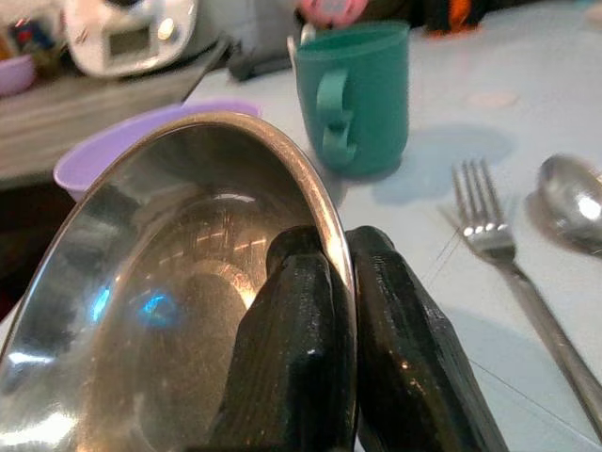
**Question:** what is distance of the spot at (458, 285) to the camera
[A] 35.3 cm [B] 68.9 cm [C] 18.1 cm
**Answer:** [C]

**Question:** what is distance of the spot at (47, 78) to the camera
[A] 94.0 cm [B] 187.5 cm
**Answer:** [A]

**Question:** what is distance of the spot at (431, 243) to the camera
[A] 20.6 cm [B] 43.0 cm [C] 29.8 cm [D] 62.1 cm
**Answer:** [A]

